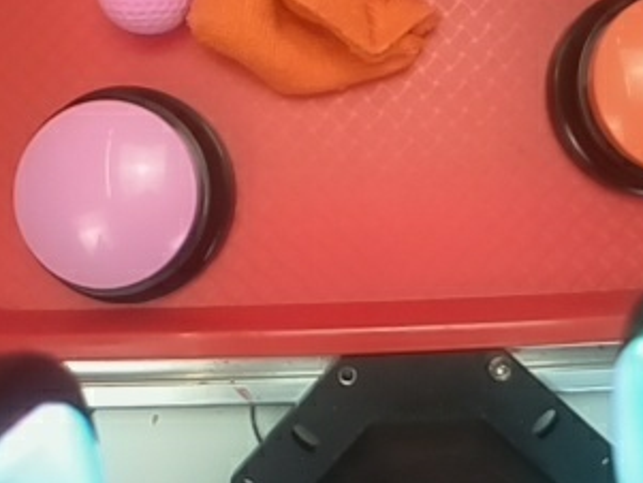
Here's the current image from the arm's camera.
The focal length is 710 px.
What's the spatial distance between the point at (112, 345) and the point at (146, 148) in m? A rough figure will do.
0.09
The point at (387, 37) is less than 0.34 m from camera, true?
Yes.
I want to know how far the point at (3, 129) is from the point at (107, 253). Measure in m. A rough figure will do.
0.09
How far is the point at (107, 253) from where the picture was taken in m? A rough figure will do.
0.26
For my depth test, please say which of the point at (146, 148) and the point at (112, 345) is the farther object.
point at (112, 345)
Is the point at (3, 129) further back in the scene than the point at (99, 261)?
Yes.
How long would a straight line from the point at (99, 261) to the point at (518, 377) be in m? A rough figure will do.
0.16
